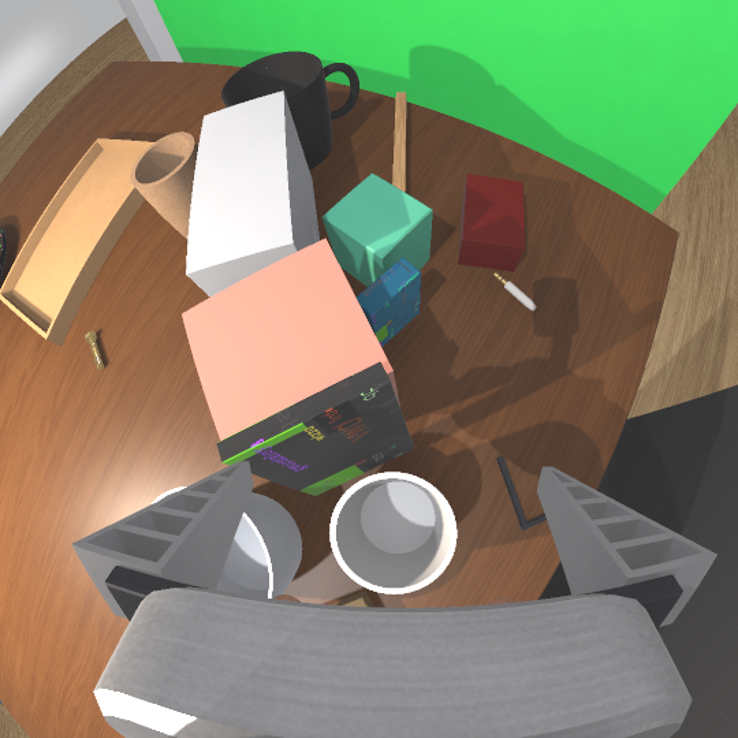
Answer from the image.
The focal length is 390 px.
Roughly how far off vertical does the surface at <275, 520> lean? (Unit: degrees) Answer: ~5°
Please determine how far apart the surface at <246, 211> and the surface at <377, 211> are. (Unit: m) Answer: ~0.09 metres
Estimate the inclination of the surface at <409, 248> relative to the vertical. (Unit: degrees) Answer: ~0°
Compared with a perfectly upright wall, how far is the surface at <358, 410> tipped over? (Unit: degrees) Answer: ~11°
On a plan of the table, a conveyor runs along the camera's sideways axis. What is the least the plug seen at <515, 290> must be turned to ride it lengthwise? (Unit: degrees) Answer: ~47°
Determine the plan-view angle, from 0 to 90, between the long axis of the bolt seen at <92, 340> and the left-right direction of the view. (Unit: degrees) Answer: ~54°
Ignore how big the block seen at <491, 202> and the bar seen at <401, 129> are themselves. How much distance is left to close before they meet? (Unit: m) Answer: ~0.05 metres
